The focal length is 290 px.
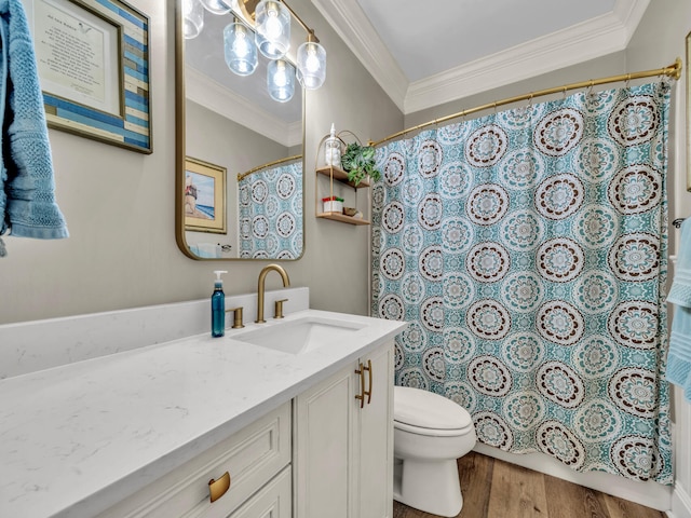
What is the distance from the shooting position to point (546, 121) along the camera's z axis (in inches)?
57.3

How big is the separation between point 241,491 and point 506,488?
4.99 feet

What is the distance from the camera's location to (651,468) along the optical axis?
1282 mm

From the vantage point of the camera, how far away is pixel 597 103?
4.45ft

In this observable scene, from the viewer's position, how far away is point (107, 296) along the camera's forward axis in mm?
793

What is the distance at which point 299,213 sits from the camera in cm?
144

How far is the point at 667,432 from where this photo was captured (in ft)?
4.07

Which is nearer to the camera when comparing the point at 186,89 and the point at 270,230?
the point at 186,89

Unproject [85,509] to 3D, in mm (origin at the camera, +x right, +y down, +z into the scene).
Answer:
(-274, 265, 310)

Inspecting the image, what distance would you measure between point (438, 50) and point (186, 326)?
2.31 m

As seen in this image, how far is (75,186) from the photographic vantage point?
0.74 metres

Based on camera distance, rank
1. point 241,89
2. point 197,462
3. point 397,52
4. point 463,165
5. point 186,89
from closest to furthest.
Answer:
point 197,462 → point 186,89 → point 241,89 → point 463,165 → point 397,52

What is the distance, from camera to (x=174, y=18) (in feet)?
3.06

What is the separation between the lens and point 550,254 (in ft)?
4.74

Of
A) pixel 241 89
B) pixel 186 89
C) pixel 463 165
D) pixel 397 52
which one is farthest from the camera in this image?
pixel 397 52

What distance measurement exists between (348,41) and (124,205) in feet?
5.39

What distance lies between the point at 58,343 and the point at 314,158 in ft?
4.03

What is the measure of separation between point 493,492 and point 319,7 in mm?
2612

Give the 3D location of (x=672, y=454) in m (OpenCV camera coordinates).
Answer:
(1.40, 0.84, 1.26)

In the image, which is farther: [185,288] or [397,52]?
[397,52]

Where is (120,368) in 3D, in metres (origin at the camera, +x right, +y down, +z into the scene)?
(-0.52, 0.26, 0.68)

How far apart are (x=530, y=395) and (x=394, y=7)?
226 centimetres
